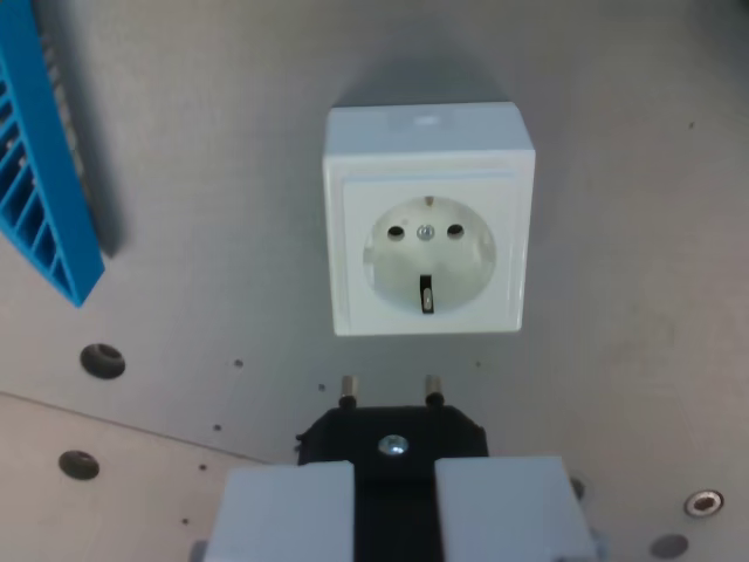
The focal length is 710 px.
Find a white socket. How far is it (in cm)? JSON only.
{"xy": [430, 182], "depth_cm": 20.1}
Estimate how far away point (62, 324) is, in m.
0.286
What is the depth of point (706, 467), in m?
0.319
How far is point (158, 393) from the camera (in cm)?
30.2
